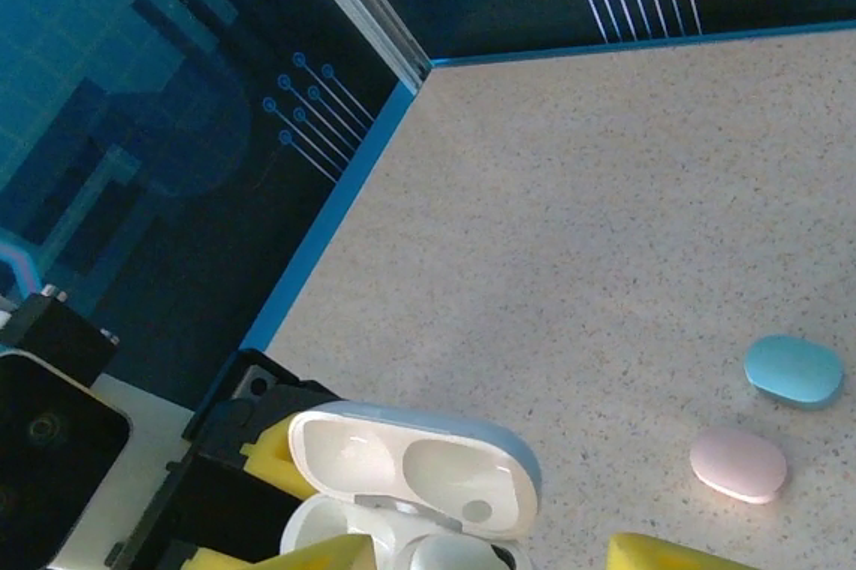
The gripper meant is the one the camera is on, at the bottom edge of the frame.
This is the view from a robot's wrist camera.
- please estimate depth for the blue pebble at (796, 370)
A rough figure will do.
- The blue pebble at (796, 370) sits about 37 cm away.
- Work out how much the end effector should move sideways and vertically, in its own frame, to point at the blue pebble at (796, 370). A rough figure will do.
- The alignment correction needed for the blue pebble at (796, 370) in the gripper frame is 20 cm right and 11 cm down.
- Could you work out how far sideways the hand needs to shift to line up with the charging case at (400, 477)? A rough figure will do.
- Best guess: 2 cm left.
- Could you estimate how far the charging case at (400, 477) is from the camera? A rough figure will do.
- I'd estimate 12 cm.
